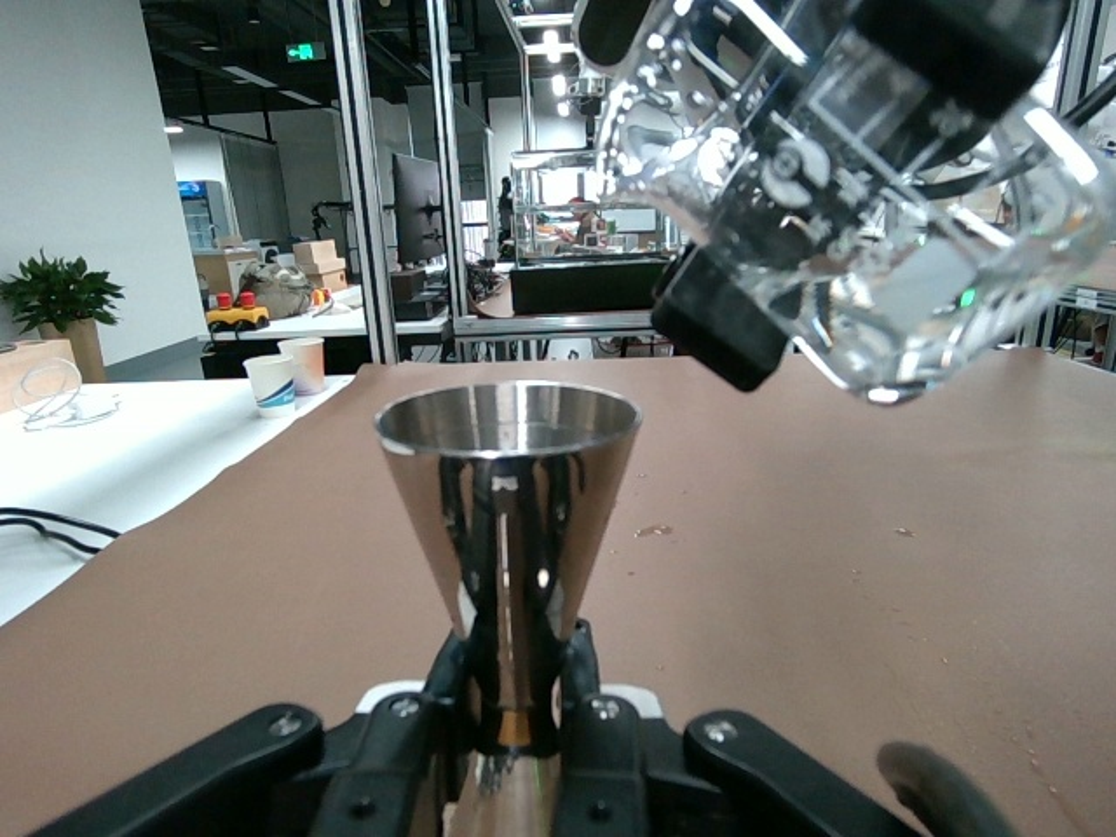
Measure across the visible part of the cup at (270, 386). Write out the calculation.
Physical size ≈ 5.8 cm
Opposite edges: (252, 388), (293, 384)
Size in the image = √((293 - 252)² + (388 - 384)²) = 41 px
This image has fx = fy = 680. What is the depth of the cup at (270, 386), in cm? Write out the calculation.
Distance = focal length · physical size / size in the image = 680 · 5.8 / 41 = 96.2 cm
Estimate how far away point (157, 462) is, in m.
0.819
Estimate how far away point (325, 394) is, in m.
1.129
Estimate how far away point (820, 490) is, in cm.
63.6
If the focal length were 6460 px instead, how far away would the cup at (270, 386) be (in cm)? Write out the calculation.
Distance = focal length · physical size / size in the image = 6460 · 5.8 / 41 = 913.9 cm
